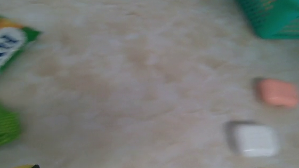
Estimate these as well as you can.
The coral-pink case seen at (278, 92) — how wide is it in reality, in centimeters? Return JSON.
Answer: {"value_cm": 6.0}
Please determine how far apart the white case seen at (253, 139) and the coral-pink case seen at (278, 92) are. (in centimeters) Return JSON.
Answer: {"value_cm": 9.1}
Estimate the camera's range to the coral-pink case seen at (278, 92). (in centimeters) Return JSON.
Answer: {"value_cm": 31.8}
